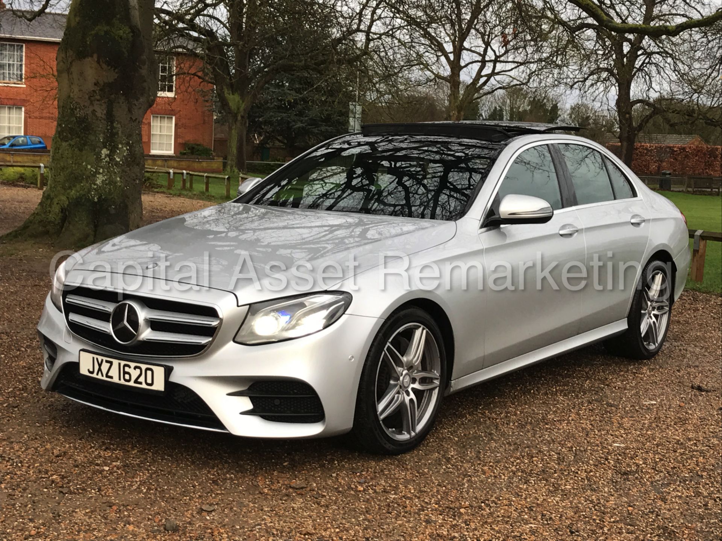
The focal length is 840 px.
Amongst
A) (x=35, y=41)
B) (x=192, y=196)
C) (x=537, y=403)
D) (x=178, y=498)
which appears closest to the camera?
(x=178, y=498)

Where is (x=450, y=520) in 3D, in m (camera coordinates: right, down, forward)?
(0.38, 1.07, 3.57)

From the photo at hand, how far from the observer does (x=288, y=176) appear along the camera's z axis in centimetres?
573

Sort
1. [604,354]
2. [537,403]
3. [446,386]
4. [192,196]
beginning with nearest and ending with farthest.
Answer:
[446,386] < [537,403] < [604,354] < [192,196]

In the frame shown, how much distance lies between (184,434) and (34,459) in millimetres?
761

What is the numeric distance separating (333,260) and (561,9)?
440 inches

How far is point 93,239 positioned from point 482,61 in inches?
741

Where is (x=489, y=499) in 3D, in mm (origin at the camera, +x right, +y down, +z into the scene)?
(584, 1046, 3832)

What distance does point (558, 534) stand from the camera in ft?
11.5

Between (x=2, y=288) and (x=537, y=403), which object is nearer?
(x=537, y=403)

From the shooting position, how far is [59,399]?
4824 mm

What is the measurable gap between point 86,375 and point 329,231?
1.43 m

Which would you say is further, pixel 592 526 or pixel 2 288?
pixel 2 288

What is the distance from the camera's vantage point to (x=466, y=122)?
19.0 feet

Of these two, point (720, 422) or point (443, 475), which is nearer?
point (443, 475)

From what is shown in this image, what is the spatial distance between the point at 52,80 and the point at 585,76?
76.0ft

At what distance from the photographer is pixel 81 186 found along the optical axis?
9.91 meters

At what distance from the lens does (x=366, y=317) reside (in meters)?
3.86

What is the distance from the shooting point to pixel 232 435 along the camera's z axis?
3.99 meters

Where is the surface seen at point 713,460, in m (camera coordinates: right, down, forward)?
(1.92, 1.04, 4.58)

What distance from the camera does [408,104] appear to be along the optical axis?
64.1ft

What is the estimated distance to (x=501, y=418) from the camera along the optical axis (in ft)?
16.5

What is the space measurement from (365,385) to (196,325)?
828mm
